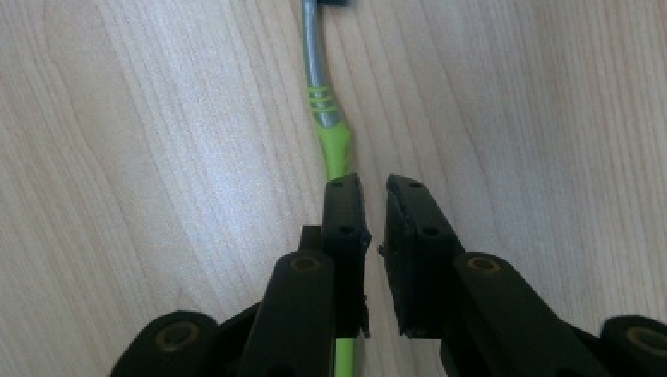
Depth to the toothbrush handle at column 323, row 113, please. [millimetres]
about 126 mm
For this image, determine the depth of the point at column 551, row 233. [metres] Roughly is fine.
about 0.15 m
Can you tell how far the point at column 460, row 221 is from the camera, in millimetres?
about 144 mm
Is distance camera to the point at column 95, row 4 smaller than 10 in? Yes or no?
yes
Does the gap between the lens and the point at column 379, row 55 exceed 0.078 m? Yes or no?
yes
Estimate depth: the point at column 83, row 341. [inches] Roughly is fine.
about 6 in
